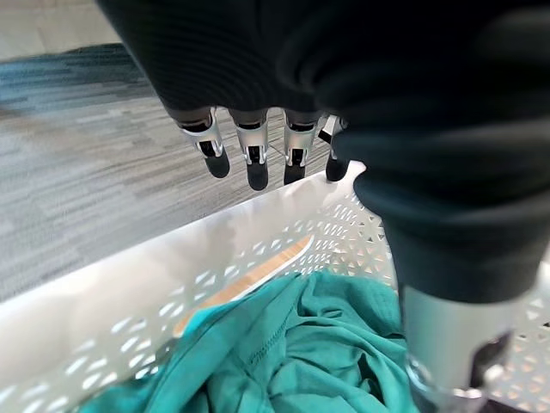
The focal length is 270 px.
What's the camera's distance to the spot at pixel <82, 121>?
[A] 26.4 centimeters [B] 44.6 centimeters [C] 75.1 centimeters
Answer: C
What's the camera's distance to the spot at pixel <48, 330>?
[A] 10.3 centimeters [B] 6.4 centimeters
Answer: A
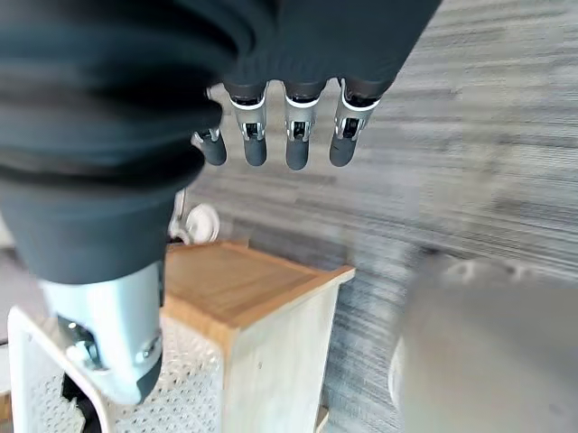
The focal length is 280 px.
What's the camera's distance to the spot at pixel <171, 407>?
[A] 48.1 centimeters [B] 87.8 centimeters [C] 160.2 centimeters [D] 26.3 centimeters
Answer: D
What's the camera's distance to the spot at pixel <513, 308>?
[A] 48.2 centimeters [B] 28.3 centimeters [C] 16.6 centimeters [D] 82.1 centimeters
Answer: A
